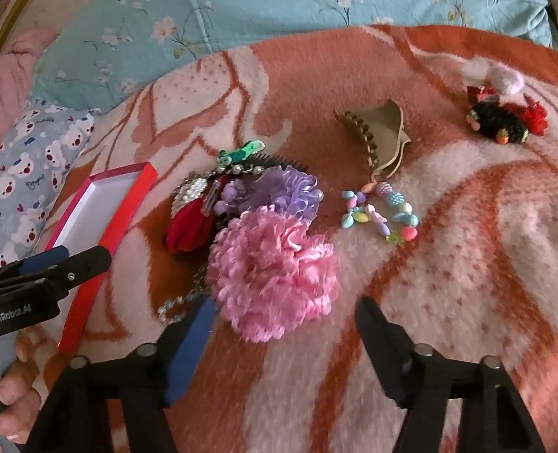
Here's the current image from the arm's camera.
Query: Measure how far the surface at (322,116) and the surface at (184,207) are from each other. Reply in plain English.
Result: The surface at (184,207) lies at a distance from the surface at (322,116) of about 20.1 cm.
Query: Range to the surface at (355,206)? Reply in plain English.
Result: The camera depth at the surface at (355,206) is 19.7 cm.
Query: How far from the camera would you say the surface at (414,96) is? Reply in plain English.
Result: The camera depth at the surface at (414,96) is 25.1 cm.
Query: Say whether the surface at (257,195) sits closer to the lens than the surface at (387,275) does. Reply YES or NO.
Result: NO
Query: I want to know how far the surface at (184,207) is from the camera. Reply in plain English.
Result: The surface at (184,207) lies at roughly 24.1 cm from the camera.
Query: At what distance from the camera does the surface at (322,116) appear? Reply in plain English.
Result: The surface at (322,116) lies at roughly 30.3 cm from the camera.
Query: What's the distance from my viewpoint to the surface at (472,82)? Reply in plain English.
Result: The surface at (472,82) appears at a camera distance of 23.7 cm.
